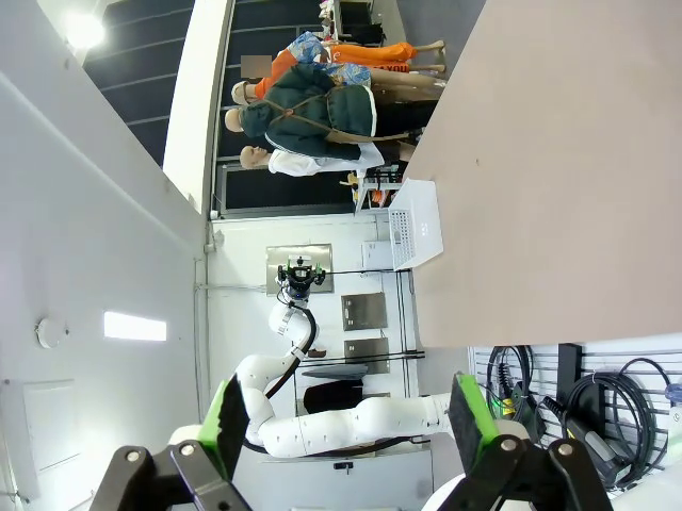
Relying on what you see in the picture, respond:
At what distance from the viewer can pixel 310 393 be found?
3.918 m

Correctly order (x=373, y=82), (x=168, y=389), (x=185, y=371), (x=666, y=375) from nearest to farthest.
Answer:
(x=666, y=375) → (x=373, y=82) → (x=168, y=389) → (x=185, y=371)

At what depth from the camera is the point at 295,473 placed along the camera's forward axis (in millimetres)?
3680

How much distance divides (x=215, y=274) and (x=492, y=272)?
152.12 inches

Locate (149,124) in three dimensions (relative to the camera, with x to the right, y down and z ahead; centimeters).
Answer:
(-237.7, -179.8, 409.2)

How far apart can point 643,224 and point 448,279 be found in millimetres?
639

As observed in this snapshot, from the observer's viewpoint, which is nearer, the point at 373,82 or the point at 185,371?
the point at 373,82

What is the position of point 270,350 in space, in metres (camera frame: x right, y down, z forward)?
(-0.781, 0.851, 3.998)

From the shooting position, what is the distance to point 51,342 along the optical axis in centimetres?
148.7

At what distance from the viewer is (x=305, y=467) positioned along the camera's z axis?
145.81 inches

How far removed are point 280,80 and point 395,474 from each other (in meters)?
3.834

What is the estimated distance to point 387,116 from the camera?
2.156 m

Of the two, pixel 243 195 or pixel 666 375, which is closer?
pixel 666 375

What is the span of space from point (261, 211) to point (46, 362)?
126.71 inches

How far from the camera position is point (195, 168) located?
4.035 metres

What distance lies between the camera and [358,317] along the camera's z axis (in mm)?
4149

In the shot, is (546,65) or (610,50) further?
(546,65)

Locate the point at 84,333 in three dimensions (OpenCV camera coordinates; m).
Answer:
(-1.479, 0.360, 1.844)

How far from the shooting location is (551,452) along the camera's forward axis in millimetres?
95

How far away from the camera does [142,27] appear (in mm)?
4380

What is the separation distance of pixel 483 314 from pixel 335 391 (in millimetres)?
3449

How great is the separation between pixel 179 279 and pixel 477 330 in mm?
3242

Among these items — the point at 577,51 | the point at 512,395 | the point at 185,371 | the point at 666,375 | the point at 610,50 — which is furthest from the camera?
the point at 185,371
